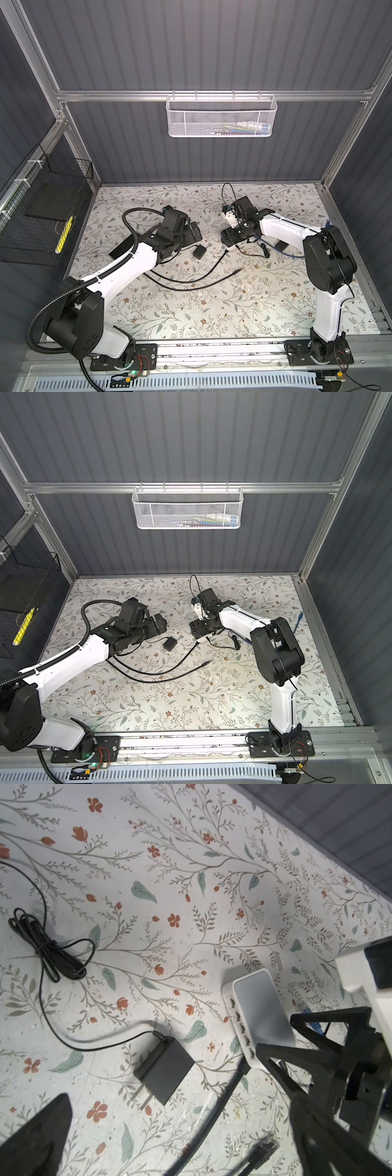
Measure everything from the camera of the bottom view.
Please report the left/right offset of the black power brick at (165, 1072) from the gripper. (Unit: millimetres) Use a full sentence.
Relative to the jaws, the side-to-side position of the black power brick at (165, 1072) is 12 millimetres left.
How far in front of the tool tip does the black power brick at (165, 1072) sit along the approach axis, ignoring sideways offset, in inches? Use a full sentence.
The black power brick at (165, 1072) lies ahead of the gripper tips, along the gripper axis, by 3.4 inches.
